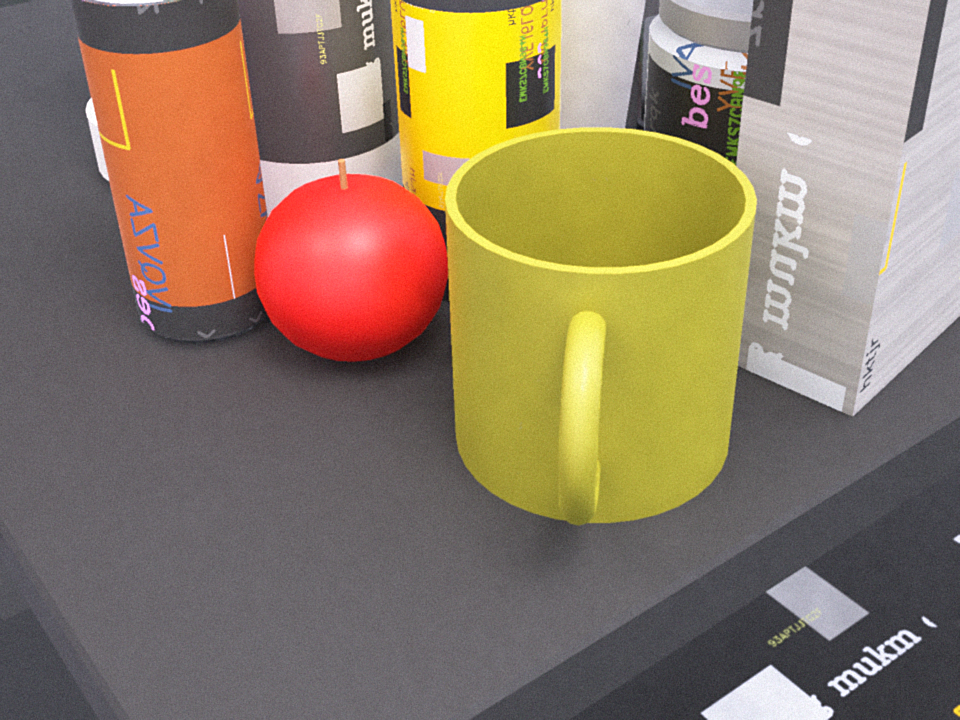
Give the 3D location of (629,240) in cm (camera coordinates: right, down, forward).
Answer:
(5.0, -4.0, 41.9)

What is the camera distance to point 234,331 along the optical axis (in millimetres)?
460

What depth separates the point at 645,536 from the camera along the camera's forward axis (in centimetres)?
37.4

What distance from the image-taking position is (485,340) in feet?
1.180

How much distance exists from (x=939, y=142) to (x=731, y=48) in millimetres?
113

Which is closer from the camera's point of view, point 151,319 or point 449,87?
point 449,87

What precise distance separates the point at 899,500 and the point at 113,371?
0.912 ft

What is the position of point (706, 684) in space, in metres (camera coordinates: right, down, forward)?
(0.214, 0.307, 1.185)

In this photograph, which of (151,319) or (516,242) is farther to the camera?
(151,319)

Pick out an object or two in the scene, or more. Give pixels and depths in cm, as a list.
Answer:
- mug [625, 310]: 33.5 cm

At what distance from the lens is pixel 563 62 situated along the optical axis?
52.6cm

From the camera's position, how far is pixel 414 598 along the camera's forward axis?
1.168 ft

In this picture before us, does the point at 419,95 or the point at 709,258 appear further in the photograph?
the point at 419,95

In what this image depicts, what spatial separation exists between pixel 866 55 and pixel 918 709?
94.5cm

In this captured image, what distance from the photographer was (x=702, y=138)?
49.3cm

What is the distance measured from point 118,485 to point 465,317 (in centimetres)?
12.7

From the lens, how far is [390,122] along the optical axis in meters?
0.506

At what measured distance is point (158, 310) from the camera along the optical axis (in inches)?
17.88
